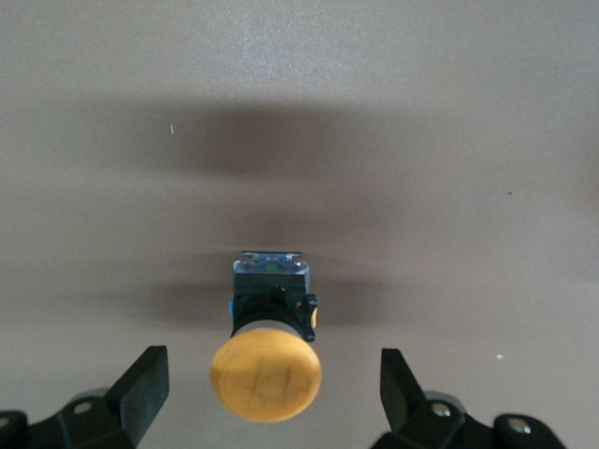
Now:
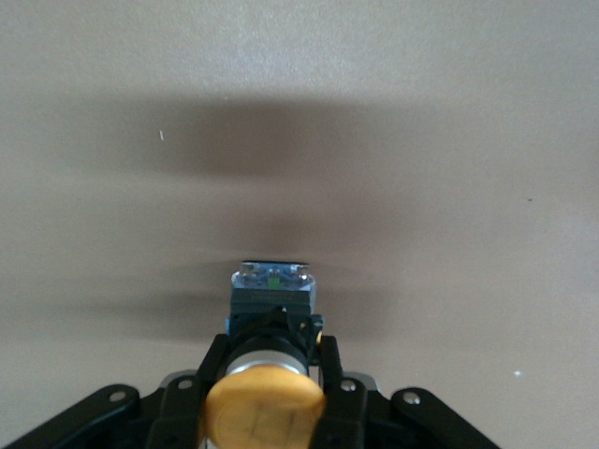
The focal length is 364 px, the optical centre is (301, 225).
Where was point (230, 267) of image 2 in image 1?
[231, 256]
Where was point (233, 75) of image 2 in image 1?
[238, 75]
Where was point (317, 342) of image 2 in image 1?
[312, 320]
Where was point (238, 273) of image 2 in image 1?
[238, 261]
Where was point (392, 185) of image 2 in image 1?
[383, 178]
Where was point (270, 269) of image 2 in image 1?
[267, 258]
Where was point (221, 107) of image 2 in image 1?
[227, 104]
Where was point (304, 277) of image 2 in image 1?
[299, 264]
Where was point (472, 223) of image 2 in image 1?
[456, 214]
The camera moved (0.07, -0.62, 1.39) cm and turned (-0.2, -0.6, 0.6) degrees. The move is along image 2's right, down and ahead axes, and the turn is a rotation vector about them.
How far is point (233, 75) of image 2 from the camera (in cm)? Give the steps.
Same point in image 1: (238, 75)
Lens distortion: small
With the camera's turn undone = (238, 75) rotated by (0.2, 0.6, -0.6) degrees = (240, 74)
Disparity in x = 240 - 233 = 7 px, too small to triangulate
Estimated depth ≈ 14.7 cm
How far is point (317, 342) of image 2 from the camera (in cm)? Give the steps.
Same point in image 1: (312, 320)
Lens distortion: small
With the camera's turn undone = (312, 320) rotated by (0.2, 0.6, -0.6) degrees = (317, 319)
Disparity in y = 319 - 342 = -23 px
Pixels from centre = 319 - 225 = 94 px
Depth = (focal length * move down - pixels from centre * move ahead) / disparity = (364 * (-0.62) - 94 * 1.39) / (-23) = (-225.68 - 130.66) / (-23) = -356.34 / (-23) = 15.5 cm
